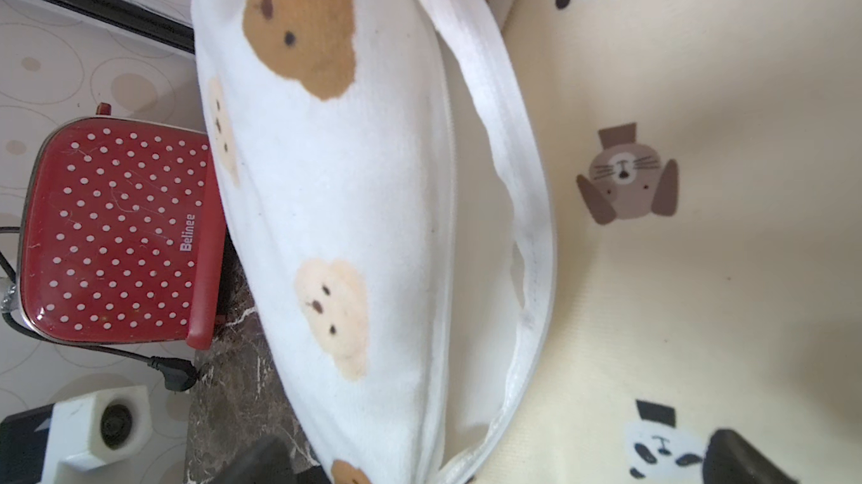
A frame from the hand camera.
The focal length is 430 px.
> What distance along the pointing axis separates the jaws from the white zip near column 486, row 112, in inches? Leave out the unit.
1.9
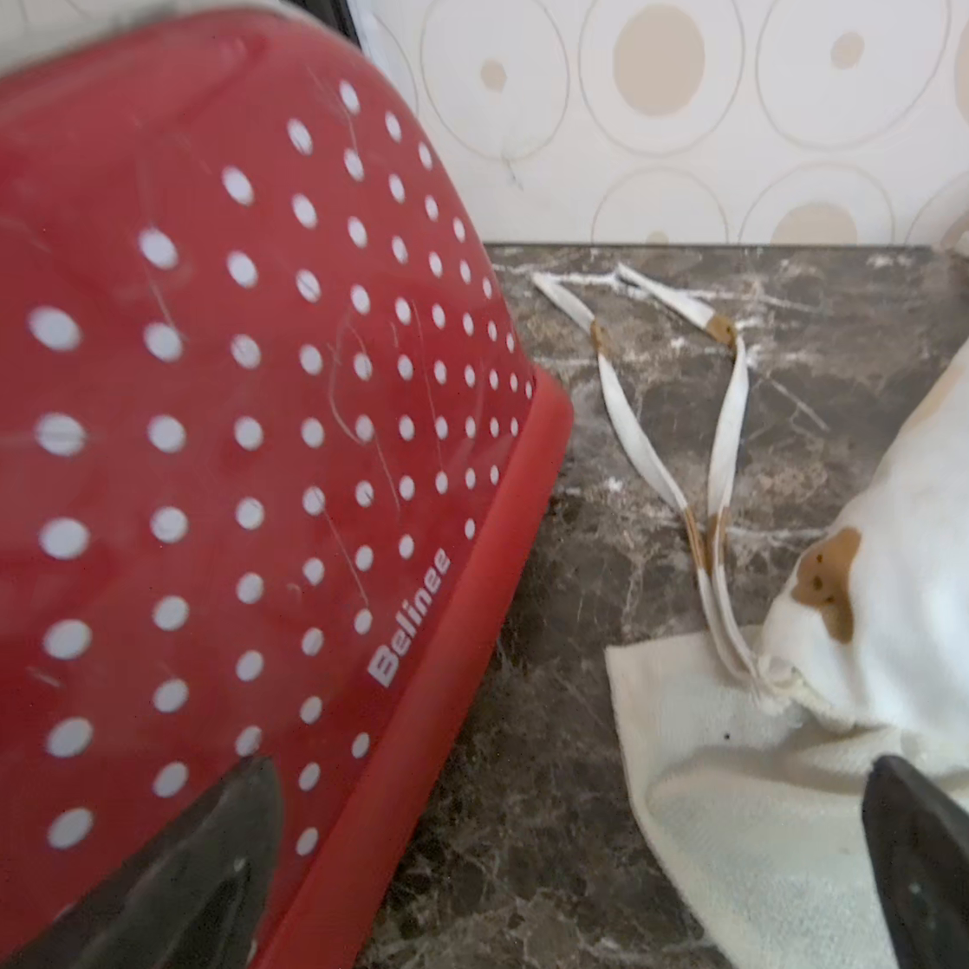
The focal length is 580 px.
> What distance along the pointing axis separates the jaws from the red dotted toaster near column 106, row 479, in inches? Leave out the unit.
1.2
